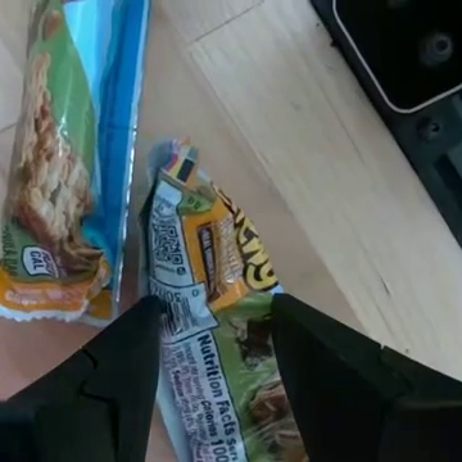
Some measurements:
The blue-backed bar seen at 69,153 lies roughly 2 in from the fingertips.
